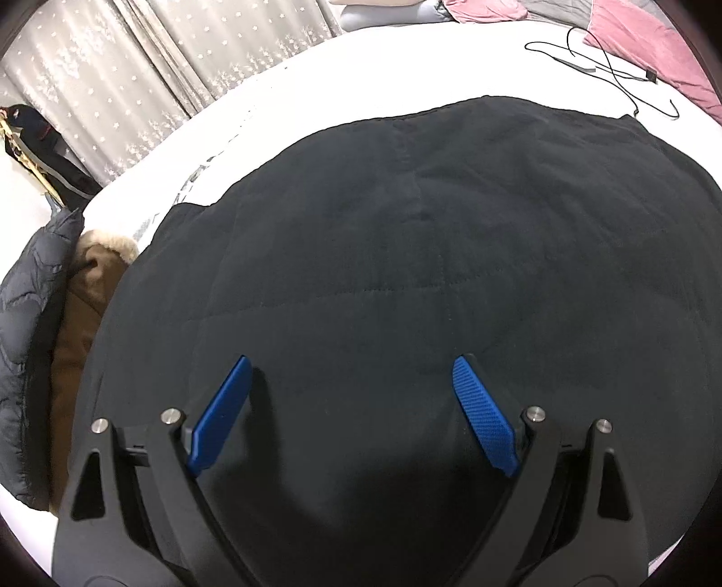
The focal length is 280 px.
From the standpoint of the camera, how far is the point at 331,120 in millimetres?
314

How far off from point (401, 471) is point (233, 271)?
0.145 metres

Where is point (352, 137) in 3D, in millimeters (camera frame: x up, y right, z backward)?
(119, 2, -203)

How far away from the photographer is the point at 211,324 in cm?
15.1

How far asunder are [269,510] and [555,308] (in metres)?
0.148

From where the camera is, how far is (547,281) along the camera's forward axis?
0.336 feet

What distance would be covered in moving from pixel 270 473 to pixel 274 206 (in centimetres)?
16.3

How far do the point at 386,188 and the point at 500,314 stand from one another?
10.0cm

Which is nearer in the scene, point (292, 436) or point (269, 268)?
point (292, 436)

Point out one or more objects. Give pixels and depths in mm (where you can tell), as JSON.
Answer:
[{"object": "large black padded garment", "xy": [429, 270], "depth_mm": 126}, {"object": "black cable", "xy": [605, 76]}, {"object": "dark quilted jacket", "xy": [27, 339]}, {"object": "brown coat", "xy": [81, 316]}]

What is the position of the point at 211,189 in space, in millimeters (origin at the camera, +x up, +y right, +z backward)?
(128, -183, -324)

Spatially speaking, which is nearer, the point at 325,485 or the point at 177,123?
the point at 325,485

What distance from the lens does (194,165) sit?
1.339 ft

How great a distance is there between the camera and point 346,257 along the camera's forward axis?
0.144 m

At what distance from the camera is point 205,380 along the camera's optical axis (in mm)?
130

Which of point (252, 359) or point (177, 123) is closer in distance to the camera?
point (252, 359)

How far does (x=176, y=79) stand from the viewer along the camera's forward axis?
1105mm

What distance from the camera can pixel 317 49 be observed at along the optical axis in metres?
0.775
